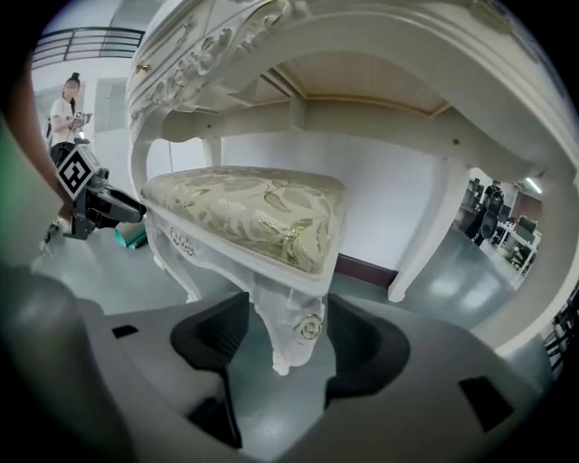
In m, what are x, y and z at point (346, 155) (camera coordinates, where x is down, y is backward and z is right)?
(-0.242, -0.388, 0.189)

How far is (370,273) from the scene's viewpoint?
510 mm

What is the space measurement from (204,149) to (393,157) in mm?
760

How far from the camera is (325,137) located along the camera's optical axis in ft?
1.284

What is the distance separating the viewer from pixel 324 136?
0.389m

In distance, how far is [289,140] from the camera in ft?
1.478

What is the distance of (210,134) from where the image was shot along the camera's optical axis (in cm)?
46.4

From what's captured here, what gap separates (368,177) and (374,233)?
0.666 ft

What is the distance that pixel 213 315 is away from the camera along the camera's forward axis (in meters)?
0.052

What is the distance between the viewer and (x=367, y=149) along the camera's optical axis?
1.139 feet

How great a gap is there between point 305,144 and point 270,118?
147mm

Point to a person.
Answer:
(64,112)

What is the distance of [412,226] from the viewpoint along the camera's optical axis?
368 mm

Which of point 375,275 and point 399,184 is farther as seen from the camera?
point 375,275

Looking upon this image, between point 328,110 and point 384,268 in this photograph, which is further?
point 384,268

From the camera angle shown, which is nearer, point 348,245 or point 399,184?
point 399,184

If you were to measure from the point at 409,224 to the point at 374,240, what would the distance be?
0.452ft

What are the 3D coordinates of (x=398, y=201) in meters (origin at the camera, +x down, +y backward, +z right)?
(-0.097, -0.366, 0.356)
